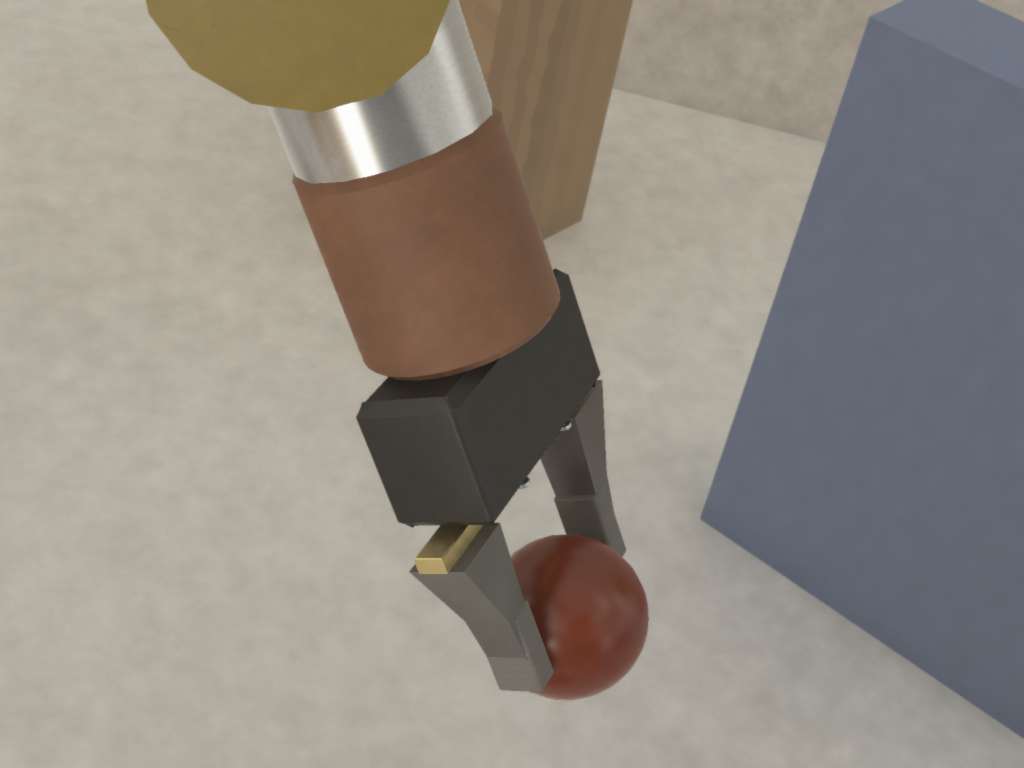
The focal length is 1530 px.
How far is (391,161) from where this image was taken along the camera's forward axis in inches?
16.80

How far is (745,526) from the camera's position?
2485 mm

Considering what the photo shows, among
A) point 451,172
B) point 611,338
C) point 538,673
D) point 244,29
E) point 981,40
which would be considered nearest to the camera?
point 244,29

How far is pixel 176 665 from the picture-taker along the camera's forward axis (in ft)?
6.99

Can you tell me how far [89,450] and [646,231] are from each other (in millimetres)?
1312

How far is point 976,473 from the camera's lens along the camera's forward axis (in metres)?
2.16

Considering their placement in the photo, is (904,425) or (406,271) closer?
(406,271)

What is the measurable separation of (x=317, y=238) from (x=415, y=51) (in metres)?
0.07

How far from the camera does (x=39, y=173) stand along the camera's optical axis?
9.892 feet

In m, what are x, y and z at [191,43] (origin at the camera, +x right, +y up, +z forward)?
(-0.085, 0.090, 0.405)

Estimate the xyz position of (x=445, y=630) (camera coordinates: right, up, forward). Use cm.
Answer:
(-9.8, -36.4, 226.4)

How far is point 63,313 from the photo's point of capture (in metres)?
2.69

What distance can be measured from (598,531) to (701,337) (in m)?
2.45

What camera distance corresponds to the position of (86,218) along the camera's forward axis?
2924mm

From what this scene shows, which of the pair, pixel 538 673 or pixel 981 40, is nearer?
pixel 538 673

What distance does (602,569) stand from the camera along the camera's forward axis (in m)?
0.51

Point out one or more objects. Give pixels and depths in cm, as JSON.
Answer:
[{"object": "ball", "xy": [583, 612], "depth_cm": 50.3}]

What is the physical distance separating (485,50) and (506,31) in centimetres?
4.8
